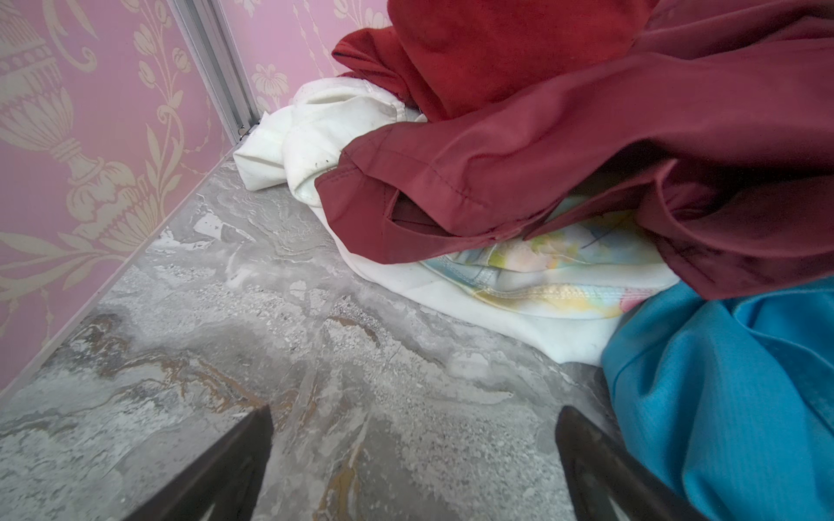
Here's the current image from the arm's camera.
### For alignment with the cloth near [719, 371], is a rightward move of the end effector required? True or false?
True.

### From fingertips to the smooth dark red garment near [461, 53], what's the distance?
Around 18.3 cm, I'd say.

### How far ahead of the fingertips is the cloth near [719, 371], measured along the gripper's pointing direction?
Looks like 2.0 cm.

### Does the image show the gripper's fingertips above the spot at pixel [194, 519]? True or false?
True.

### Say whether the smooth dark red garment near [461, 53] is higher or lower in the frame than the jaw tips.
In the frame, the smooth dark red garment near [461, 53] appears higher than the jaw tips.

